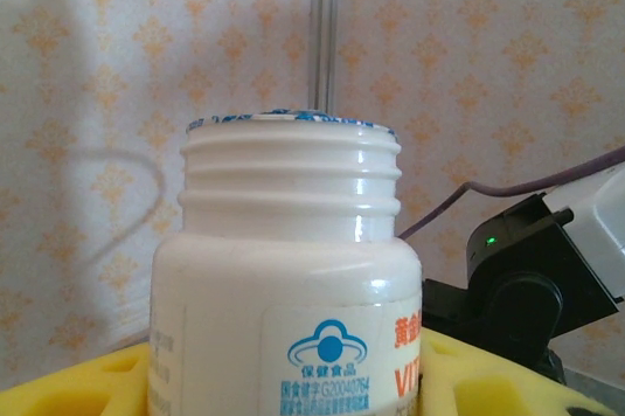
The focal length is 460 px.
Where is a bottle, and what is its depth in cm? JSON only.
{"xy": [290, 291], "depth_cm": 5.5}
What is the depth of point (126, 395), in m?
0.068
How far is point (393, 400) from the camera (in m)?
0.061
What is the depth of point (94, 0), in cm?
54.3
